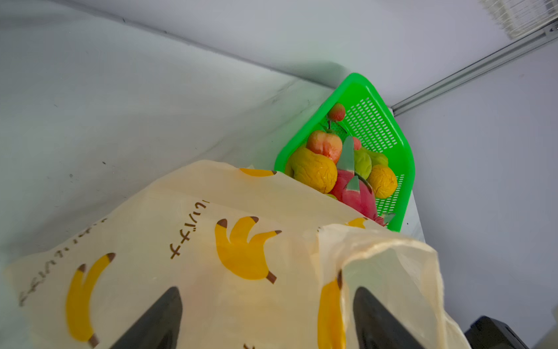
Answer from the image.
Is the distance from the camera to the spot at column 189, row 316 greater than the distance to the spot at column 305, row 57? Reply YES or NO.
=> NO
Is the distance from the camera to the spot at column 30, row 83 greater than the distance to the spot at column 225, row 71? Reply YES or NO.
=> NO
Is the distance from the camera to the spot at column 495, row 205 greater than the distance to the spot at column 407, row 162? Reply YES or NO.
=> YES
